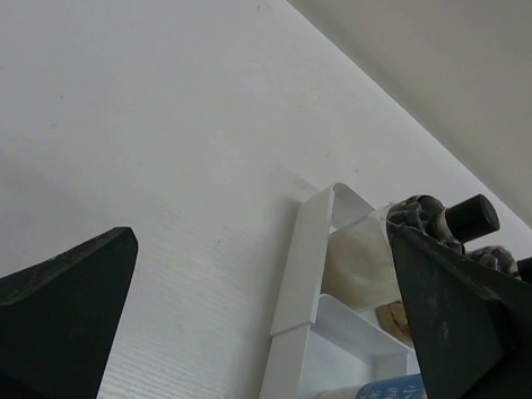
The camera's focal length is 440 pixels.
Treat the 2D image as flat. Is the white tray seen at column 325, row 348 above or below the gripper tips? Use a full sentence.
The white tray seen at column 325, row 348 appears below the gripper tips in the 2D image.
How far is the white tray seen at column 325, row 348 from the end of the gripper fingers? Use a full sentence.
The white tray sits 206mm from the gripper's fingertips.
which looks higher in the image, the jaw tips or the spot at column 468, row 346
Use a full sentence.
The jaw tips are higher in the image.
